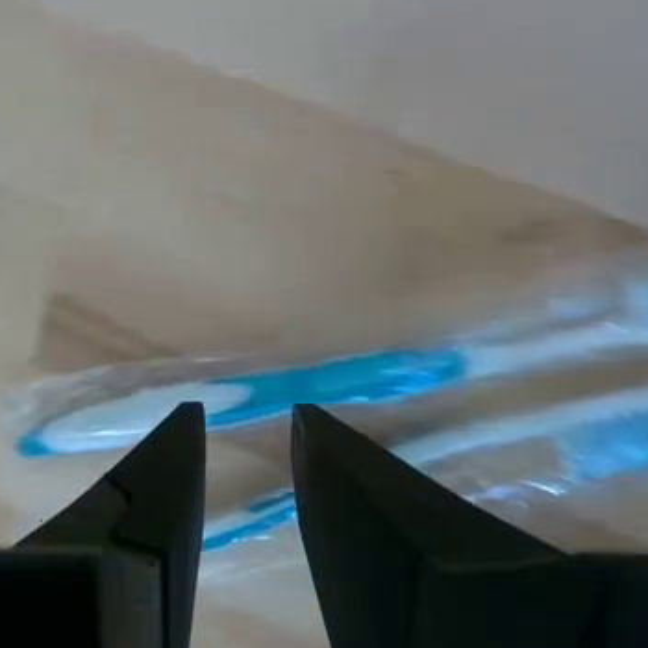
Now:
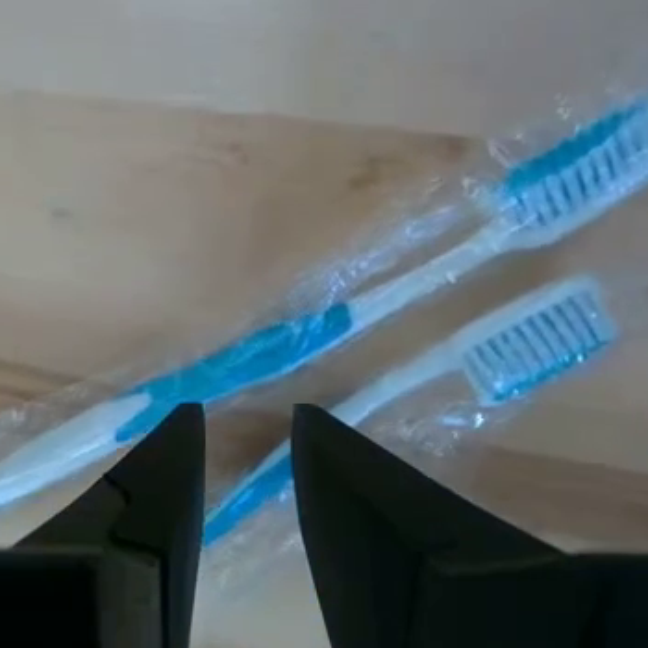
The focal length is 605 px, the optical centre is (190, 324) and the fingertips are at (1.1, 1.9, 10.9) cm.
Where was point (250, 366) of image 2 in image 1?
[356, 386]
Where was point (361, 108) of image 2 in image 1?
[548, 173]
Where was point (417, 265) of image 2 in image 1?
[548, 333]
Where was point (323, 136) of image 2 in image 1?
[498, 188]
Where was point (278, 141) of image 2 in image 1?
[445, 180]
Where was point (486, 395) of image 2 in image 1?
[571, 469]
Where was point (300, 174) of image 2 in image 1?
[462, 219]
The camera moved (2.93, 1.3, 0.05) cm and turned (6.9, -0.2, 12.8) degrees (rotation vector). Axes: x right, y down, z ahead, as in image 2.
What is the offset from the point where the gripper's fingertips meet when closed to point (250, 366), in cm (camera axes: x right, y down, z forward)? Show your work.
Same point in image 1: (356, 386)
Lens distortion: small
With the camera's turn undone = (356, 386) rotated by (-6.9, 0.2, -12.8) degrees = (379, 421)
Shift in x = 379 − 250 = 129 px
Pixels from centre = 379 − 190 = 189 px
Depth = (focal length × move right − pixels from centre × move ahead) ÷ shift = (605 × 2.93 − 189 × 0.05) ÷ 129 = (1772.65 − 9.45) ÷ 129 = 1763.2 ÷ 129 = 13.7 cm
Right of the camera = (x − centre x) × depth ÷ focal length = (250 − 190) × 13.7 ÷ 605 = 1.4 cm
Down from the camera = (y − centre y) × depth ÷ focal length = (366 − 324) × 13.7 ÷ 605 = 1.0 cm
From the fingertips = (right, down, depth) − fingertips = (1.4, 1.0, 13.7) − (1.1, 1.9, 10.9) = (0.3, -0.9, 2.8) cm
Between the fingers? no
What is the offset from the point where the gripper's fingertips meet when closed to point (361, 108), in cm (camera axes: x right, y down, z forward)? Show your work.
Same point in image 1: (548, 173)
Lens distortion: small
With the camera's turn undone = (548, 173) rotated by (-6.9, 0.2, -12.8) degrees = (507, 175)
Shift in x = 507 − 361 = 146 px
Pixels from centre = 507 − 190 = 317 px
Depth = (focal length × move right − pixels from centre × move ahead) ÷ shift = (605 × 2.93 − 317 × 0.05) ÷ 146 = (1772.65 − 15.85) ÷ 146 = 1756.8 ÷ 146 = 12.0 cm
Right of the camera = (x − centre x) × depth ÷ focal length = (361 − 190) × 12.0 ÷ 605 = 3.4 cm
Down from the camera = (y − centre y) × depth ÷ focal length = (108 − 324) × 12.0 ÷ 605 = -4.3 cm
From the fingertips = (right, down, depth) − fingertips = (3.4, -4.3, 12.0) − (1.1, 1.9, 10.9) = (2.3, -6.2, 1.1) cm
Between the fingers? no
